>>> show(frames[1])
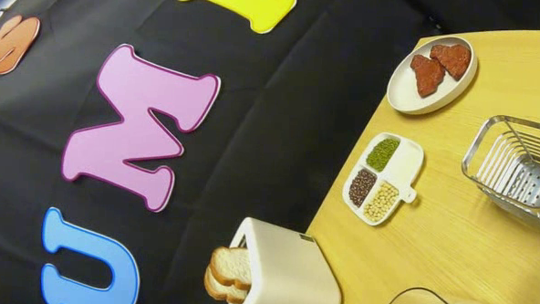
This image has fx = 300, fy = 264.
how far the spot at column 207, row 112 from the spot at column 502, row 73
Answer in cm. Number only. 59.6
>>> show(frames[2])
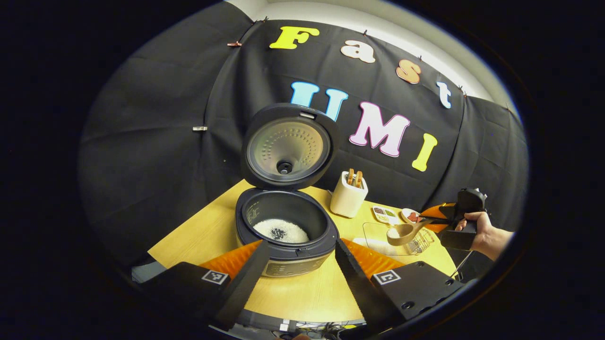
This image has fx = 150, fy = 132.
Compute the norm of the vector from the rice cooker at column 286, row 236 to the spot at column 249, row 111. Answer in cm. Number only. 80.7
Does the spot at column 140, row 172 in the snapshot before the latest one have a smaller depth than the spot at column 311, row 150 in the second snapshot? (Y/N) N
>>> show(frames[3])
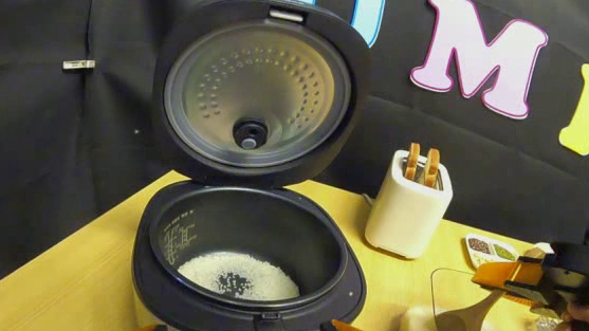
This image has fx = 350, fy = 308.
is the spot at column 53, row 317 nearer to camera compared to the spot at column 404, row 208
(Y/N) Y
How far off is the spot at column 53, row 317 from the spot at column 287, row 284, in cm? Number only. 30.9
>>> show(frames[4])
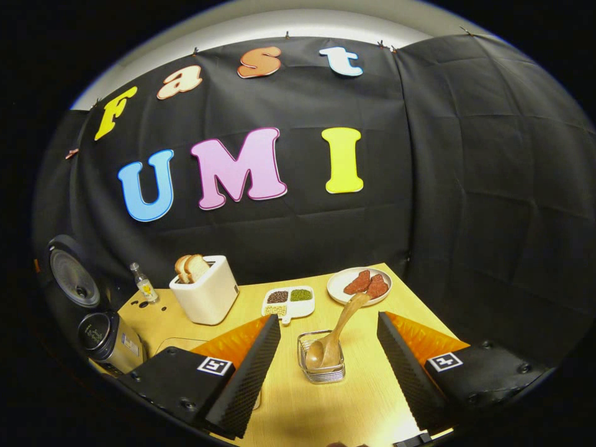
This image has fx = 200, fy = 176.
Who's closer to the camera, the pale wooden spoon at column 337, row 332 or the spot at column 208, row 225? pale wooden spoon at column 337, row 332
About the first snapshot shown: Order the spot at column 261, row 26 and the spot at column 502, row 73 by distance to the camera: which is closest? spot at column 502, row 73
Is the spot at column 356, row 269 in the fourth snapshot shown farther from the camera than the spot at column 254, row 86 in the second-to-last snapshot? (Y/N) Y
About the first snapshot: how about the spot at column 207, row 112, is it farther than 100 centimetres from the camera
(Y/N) N
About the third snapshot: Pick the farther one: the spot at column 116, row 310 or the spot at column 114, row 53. spot at column 114, row 53
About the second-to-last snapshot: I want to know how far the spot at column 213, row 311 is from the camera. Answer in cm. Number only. 24.1
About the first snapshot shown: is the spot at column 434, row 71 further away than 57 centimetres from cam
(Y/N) N
